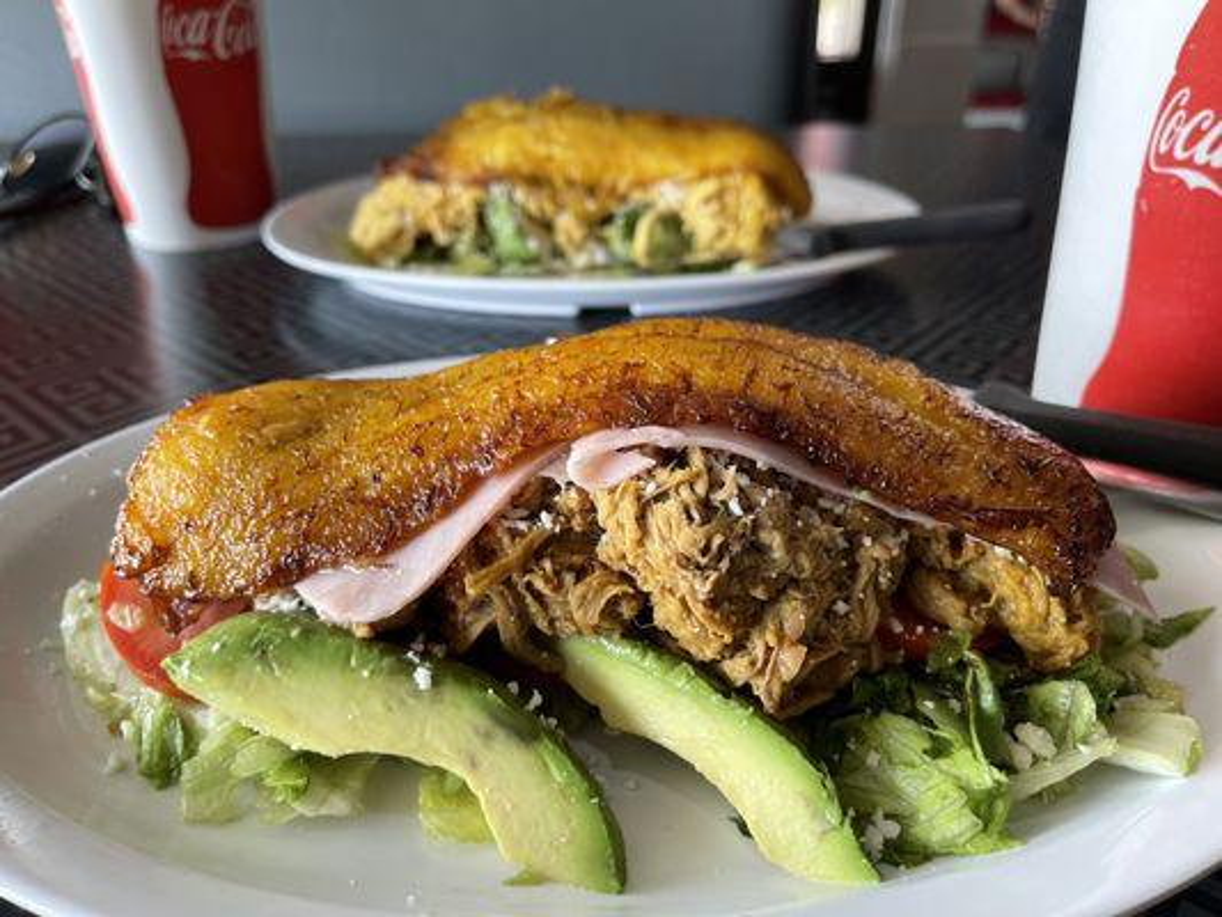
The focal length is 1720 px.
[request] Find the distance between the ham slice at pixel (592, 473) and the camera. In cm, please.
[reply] 29.5 cm.
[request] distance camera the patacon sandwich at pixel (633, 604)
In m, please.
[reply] 0.299 m.
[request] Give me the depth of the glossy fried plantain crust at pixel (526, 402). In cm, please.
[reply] 30.0 cm.
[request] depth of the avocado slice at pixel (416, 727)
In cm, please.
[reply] 28.9 cm.
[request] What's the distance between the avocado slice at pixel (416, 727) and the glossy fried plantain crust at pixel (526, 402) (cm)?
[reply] 5.9 cm.
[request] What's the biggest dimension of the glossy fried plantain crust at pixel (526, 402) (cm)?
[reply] 16.3 cm.
